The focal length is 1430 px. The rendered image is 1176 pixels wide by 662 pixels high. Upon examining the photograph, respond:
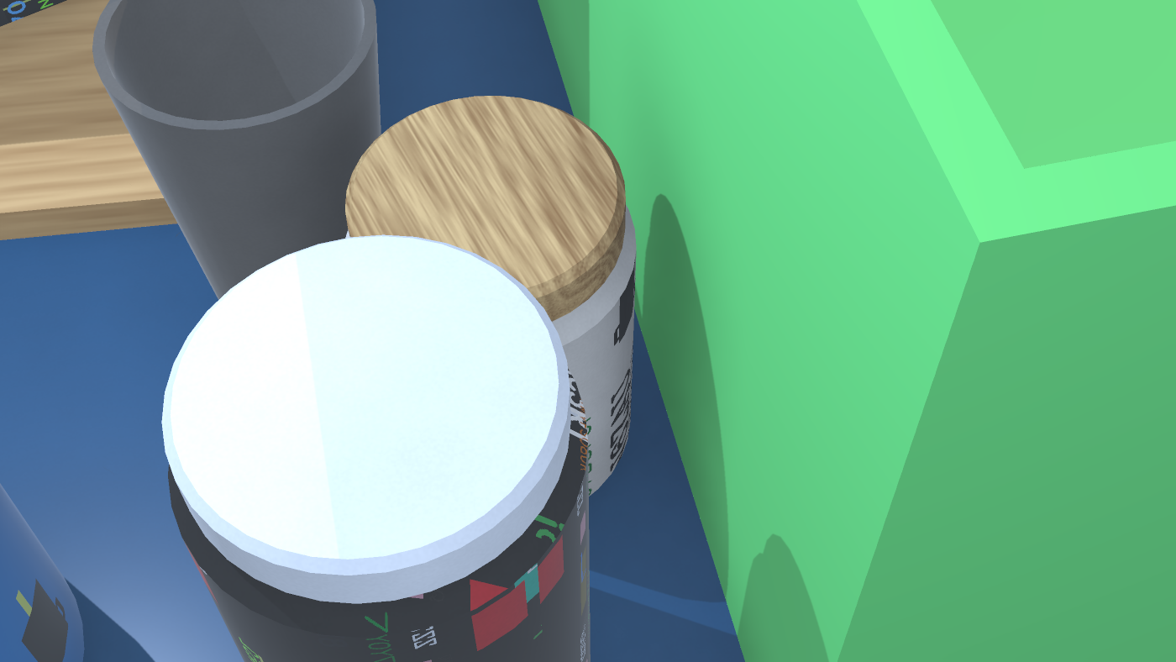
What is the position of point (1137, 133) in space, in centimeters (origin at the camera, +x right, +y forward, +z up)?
(18.8, 48.7, 6.8)

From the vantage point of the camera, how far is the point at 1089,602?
0.958ft

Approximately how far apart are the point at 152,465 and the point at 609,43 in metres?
0.180

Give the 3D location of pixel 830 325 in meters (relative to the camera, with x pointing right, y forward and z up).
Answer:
(0.042, 0.248, 0.001)

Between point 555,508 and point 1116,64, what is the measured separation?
0.335m

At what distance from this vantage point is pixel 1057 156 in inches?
18.94

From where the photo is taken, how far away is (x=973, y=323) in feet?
0.637

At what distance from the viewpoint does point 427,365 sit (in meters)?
0.263

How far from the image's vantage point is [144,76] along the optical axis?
0.380 metres

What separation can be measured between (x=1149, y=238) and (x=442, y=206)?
18.3cm

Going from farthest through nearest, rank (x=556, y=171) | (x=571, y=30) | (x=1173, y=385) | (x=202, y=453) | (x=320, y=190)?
1. (x=571, y=30)
2. (x=320, y=190)
3. (x=556, y=171)
4. (x=202, y=453)
5. (x=1173, y=385)

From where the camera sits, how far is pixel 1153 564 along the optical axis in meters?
0.283

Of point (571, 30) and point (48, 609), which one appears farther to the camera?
point (571, 30)

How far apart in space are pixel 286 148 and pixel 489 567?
139mm

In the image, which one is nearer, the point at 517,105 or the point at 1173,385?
the point at 1173,385

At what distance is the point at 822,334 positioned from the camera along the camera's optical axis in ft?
0.832

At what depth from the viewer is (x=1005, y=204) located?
7.20 inches
